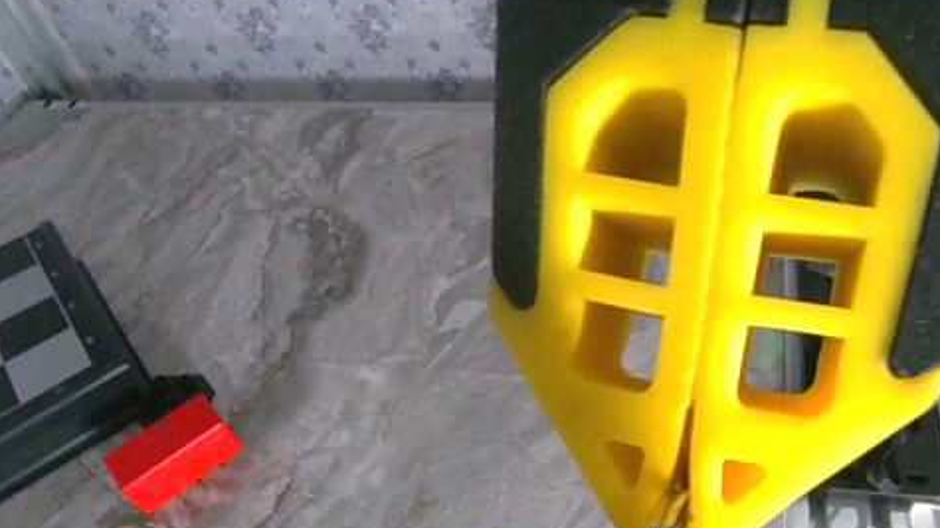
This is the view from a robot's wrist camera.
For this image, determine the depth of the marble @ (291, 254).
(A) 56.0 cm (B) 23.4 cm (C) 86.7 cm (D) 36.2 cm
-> A
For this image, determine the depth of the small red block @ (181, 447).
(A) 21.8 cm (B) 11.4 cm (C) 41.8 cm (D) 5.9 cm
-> C
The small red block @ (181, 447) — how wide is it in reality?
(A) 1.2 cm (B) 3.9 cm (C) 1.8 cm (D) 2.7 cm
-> B
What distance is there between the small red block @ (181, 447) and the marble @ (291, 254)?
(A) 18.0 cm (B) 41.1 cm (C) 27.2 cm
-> A
